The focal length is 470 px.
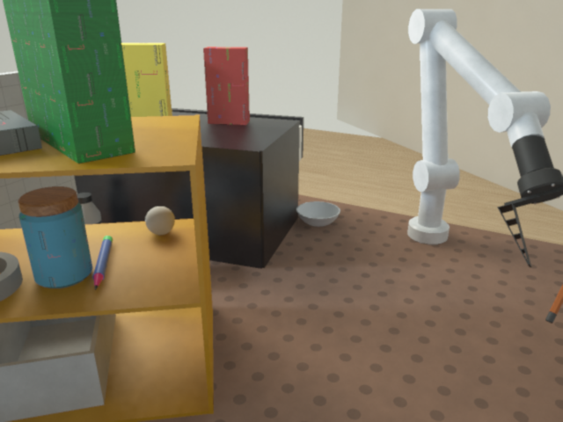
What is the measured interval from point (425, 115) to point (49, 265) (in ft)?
2.560

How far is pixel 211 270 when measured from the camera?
950 mm

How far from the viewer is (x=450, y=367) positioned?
2.286ft

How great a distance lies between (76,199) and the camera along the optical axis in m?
0.560

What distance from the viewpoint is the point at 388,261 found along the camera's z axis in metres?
0.984

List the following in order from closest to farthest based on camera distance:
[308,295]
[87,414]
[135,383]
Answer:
[87,414] < [135,383] < [308,295]

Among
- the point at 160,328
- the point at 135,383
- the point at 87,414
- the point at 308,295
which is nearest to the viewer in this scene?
the point at 87,414

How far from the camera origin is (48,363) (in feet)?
1.900

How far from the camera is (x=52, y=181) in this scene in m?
1.362

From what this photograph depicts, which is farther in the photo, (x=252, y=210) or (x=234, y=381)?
(x=252, y=210)

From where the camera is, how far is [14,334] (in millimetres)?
692

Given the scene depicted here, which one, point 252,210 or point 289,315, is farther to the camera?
point 252,210

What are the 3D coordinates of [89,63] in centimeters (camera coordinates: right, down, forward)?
(-18.7, -14.4, 45.9)

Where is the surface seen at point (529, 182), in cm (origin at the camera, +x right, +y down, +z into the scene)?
(39.3, -4.5, 74.7)

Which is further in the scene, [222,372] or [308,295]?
[308,295]

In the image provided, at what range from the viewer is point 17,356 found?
0.694 meters

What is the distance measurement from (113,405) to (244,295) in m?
0.307

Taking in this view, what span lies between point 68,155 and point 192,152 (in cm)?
12.9

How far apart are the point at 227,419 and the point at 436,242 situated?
0.636 metres

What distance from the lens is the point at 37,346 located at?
0.723m

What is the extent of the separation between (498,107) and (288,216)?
19.39 inches

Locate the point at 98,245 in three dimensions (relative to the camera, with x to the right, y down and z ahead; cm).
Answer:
(-26.3, 5.0, 67.6)

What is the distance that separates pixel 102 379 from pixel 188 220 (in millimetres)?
262
